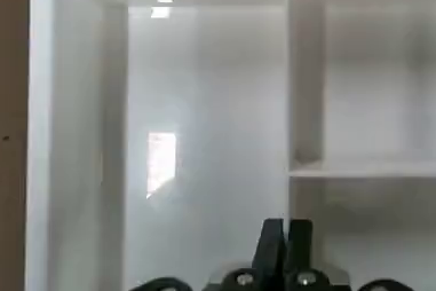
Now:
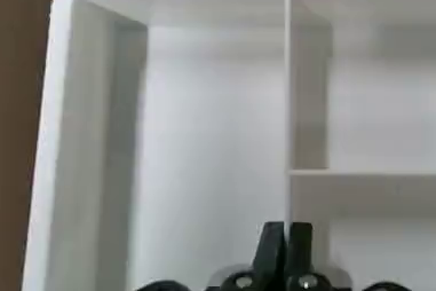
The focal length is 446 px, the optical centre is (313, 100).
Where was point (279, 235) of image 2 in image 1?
on the gripper
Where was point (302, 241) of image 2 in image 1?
on the gripper
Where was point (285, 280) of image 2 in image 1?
on the gripper
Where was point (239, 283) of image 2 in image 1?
on the gripper
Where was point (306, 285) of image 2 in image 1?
on the gripper
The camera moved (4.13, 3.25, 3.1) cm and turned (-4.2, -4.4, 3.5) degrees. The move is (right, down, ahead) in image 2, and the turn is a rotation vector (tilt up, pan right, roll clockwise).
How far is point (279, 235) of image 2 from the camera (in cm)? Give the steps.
Same point in image 1: it moves with the camera, so can't triangulate
Estimated depth ≈ 14.0 cm
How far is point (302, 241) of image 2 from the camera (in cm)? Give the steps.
Same point in image 1: it moves with the camera, so can't triangulate
Estimated depth ≈ 13.4 cm
